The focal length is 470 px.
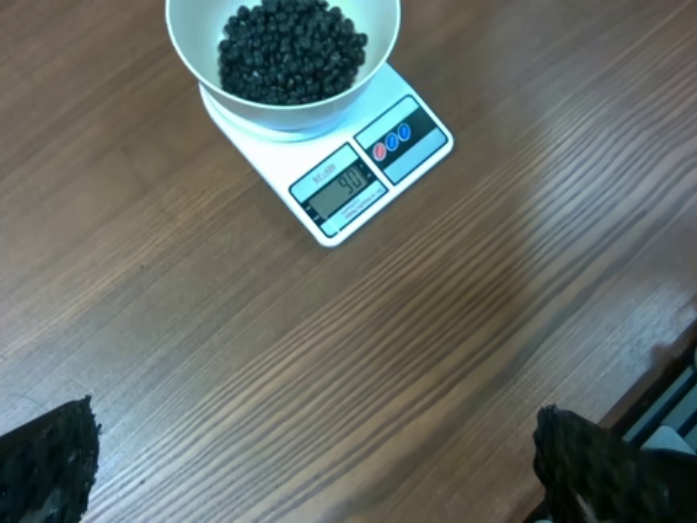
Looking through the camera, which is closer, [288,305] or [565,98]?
[288,305]

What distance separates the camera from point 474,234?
0.417 meters

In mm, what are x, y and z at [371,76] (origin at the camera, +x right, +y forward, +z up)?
(15, 330, 129)

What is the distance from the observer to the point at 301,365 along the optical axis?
0.381 meters

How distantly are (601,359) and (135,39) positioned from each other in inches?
19.80

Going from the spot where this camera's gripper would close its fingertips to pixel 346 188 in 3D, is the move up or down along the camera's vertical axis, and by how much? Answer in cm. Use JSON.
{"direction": "up", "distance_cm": 9.5}

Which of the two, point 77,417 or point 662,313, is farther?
point 662,313

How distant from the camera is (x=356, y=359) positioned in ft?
1.265

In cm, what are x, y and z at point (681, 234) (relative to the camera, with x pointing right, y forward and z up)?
(30.1, 43.6, 2.4)

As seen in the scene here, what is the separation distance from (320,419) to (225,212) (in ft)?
0.618

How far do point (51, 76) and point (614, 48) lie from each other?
0.535m

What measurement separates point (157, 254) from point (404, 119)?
24.0cm

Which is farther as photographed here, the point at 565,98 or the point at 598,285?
the point at 565,98

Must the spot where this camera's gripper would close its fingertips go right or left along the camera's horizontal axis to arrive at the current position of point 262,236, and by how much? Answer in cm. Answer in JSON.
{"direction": "left", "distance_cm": 6.9}

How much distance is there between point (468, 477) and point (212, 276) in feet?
0.858

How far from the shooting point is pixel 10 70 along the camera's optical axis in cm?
41.0

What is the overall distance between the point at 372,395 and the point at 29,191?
33.8 centimetres

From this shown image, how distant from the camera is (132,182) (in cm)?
39.9

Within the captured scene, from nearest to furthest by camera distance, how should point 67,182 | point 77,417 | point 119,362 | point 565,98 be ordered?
point 77,417 < point 119,362 < point 67,182 < point 565,98

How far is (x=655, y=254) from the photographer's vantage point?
1.407 feet

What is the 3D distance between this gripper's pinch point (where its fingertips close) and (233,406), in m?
0.299

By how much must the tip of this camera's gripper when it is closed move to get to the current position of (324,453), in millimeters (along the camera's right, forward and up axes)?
(-14, 273, -117)

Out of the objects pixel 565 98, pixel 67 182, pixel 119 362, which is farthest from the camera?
pixel 565 98

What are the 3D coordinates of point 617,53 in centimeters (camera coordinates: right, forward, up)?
(26.3, 47.0, 20.4)

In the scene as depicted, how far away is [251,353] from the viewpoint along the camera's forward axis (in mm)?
379

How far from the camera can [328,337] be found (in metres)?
0.387

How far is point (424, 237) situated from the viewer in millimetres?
412
